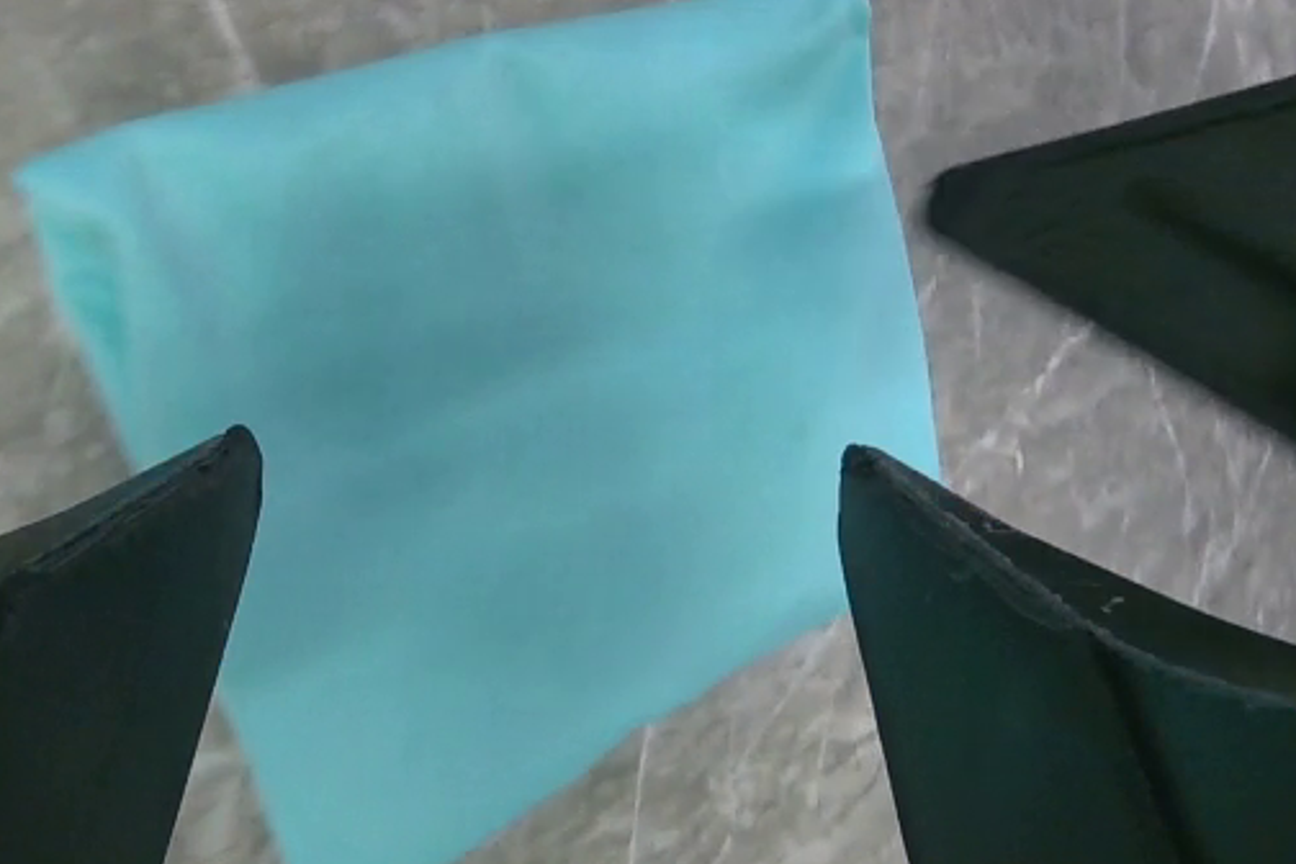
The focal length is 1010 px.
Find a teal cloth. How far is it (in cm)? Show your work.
Location: (546, 299)
Edge pixels: (421, 51), (683, 700)
Size in pixels = sqrt((683 - 421)**2 + (700 - 51)**2) = 700 px
Real size ~ 19.6 cm
Distance from the camera = focal length * real size / size in pixels = 1010 * 19.6 / 700 = 28.3 cm
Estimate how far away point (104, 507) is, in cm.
11.2
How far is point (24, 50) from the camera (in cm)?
23.1
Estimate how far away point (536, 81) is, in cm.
26.9
